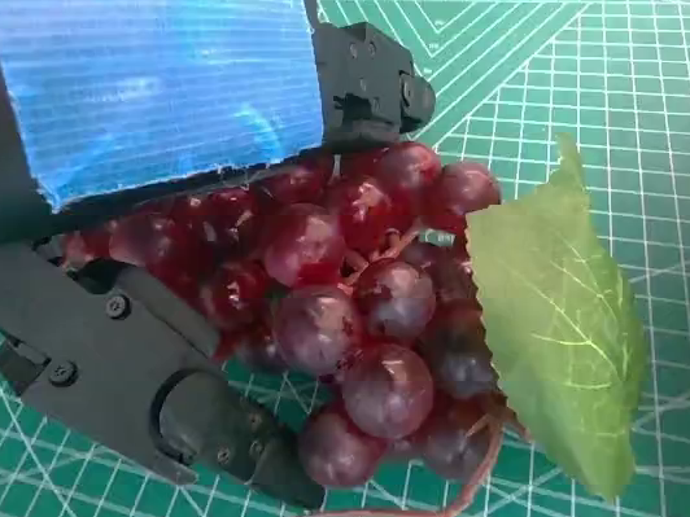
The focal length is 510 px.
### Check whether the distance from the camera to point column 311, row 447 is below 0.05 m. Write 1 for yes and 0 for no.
0

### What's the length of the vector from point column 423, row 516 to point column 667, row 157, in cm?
14.6

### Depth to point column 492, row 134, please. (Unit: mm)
195

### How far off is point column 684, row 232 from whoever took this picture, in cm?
16.0

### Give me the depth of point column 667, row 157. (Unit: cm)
17.8

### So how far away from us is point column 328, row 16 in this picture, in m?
0.261

